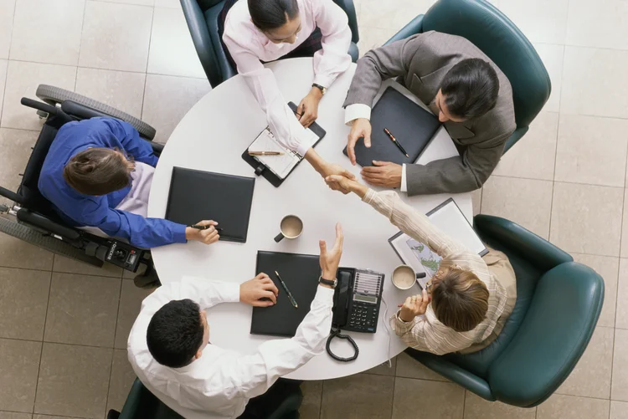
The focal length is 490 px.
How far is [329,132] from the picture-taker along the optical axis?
6.85ft

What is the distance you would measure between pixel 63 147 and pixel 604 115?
295 cm

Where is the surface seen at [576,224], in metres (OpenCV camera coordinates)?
(1.56, 0.09, 2.92)

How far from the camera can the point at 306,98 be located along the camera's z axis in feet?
6.79

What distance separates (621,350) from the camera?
282 centimetres

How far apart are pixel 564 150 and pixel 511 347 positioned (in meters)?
1.48

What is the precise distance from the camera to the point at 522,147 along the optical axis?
2949mm

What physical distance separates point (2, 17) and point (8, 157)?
2.84 ft

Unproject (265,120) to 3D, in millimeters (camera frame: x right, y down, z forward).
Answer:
(-204, -379, 2082)

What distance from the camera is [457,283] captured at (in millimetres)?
1734

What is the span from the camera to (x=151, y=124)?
9.66 feet

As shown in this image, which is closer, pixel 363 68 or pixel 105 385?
pixel 363 68

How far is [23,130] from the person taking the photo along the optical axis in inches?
115

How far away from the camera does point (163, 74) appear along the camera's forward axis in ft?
9.77

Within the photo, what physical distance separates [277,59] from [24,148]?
173cm

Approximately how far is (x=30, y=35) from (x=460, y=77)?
2.61 metres

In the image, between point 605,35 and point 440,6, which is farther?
point 605,35

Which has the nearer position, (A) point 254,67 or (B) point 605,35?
(A) point 254,67

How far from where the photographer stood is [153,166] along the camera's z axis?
7.72ft

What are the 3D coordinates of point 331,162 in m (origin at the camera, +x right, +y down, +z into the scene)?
(0.07, -0.20, 2.05)

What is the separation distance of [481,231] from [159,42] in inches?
85.4
